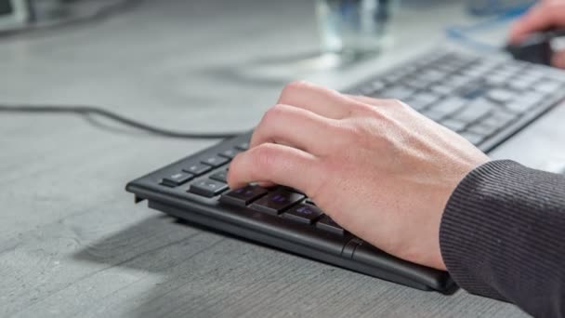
<question>How far is the keyboard key at (277, 202) from me, looking through this camera?</question>
<answer>about 43.8 centimeters</answer>
<question>Estimate the distance that separates the keyboard key at (277, 202) and pixel (453, 201).</question>
<answer>about 6.9 centimeters</answer>
<question>Give me the depth of pixel (448, 149).</question>
<answer>about 44.3 centimeters</answer>
